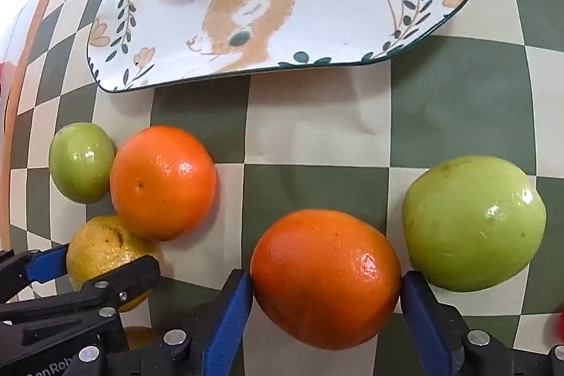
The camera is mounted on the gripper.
Camera's view: is rightward or leftward the way to push the tangerine at 326,273 so it ends up touching the round green apple at 474,216?
Answer:
rightward
Suppose the tangerine at 326,273 gets packed so it sits right over the round green apple at 474,216. In the photo, does the tangerine at 326,273 move right or left?
Answer:
right
